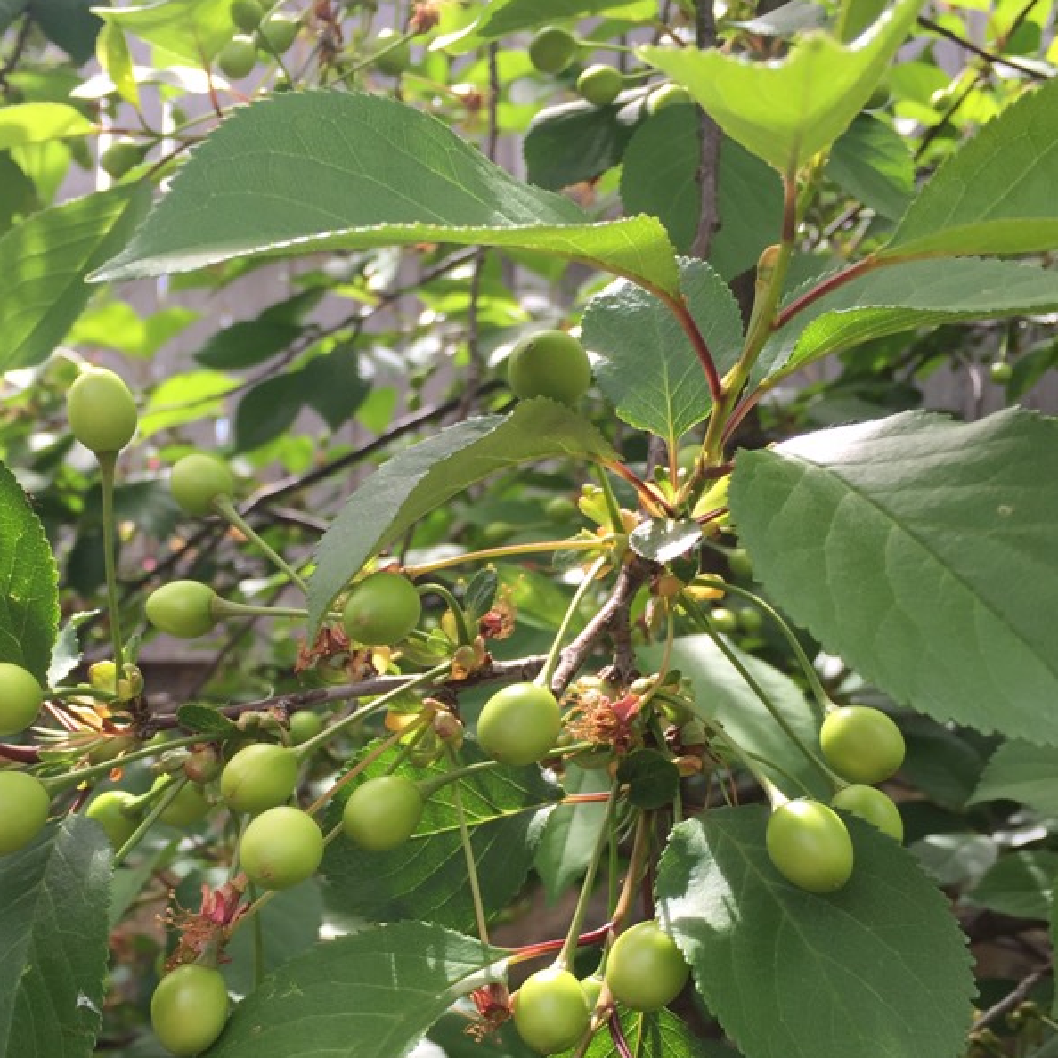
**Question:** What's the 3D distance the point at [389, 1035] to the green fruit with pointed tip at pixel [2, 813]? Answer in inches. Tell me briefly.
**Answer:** It's about 2.4 inches.

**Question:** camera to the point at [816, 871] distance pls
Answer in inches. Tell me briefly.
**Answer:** Roughly 9.8 inches.

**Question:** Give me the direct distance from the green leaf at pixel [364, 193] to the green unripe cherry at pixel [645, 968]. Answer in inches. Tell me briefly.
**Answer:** Somewhere around 4.2 inches.

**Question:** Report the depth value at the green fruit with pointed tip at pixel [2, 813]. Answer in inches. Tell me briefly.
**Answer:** 10.3 inches, roughly.

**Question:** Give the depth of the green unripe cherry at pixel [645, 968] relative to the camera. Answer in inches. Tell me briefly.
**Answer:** Approximately 9.9 inches.

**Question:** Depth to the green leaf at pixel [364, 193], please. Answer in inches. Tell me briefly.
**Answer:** Looks like 9.7 inches.

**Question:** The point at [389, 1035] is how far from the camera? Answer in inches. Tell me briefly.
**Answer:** I'd say 10.0 inches.

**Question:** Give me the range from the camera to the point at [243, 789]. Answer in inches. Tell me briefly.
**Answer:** Roughly 10.3 inches from the viewpoint.

